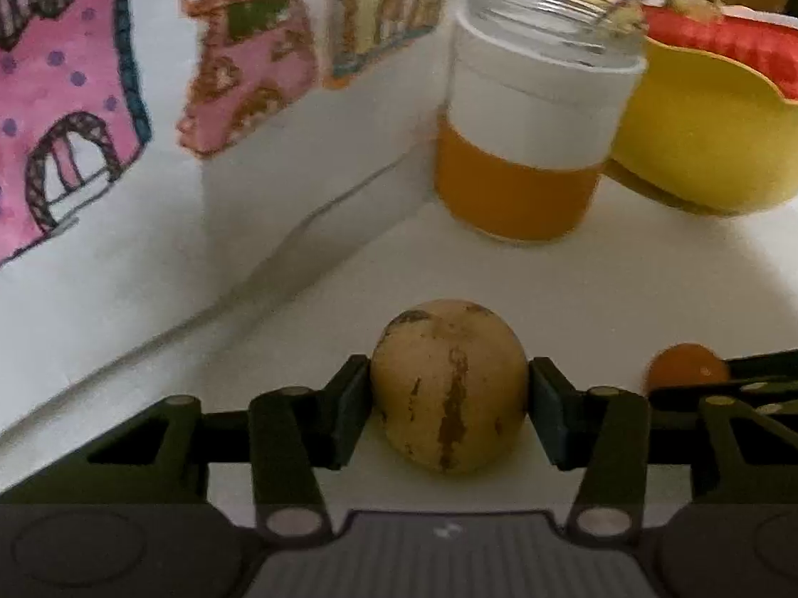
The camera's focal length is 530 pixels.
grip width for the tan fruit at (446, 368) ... 0.043 m.
